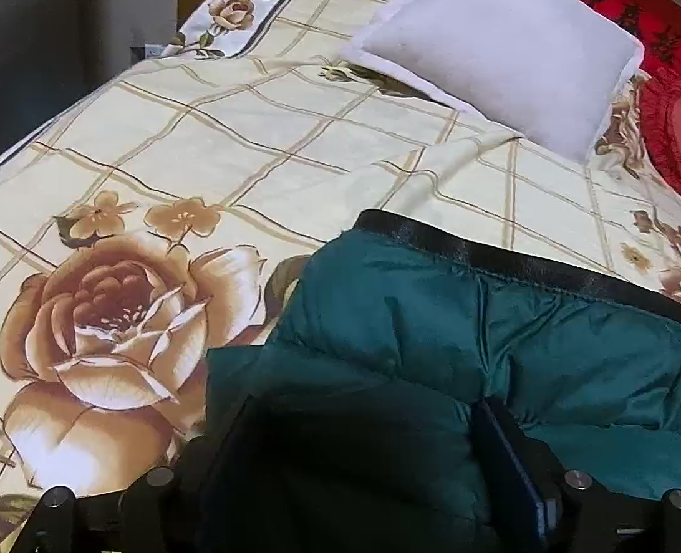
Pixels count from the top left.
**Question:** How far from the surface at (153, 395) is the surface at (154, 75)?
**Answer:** 36.3 cm

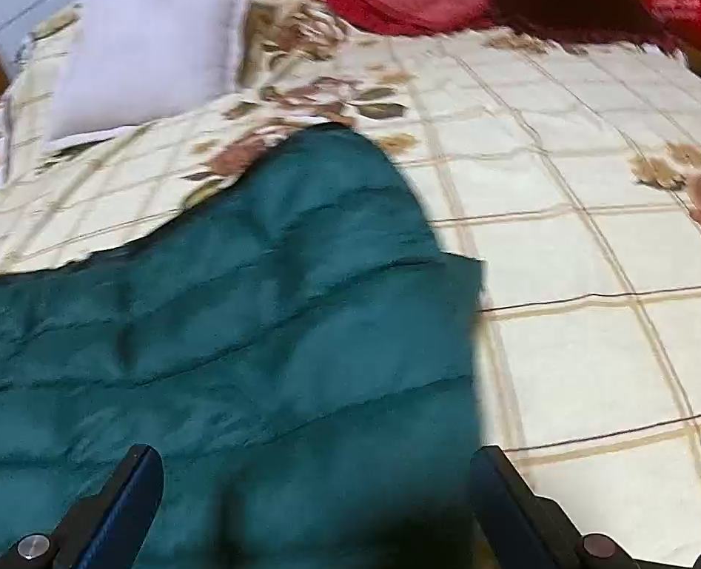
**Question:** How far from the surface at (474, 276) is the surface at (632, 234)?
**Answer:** 17.4 cm

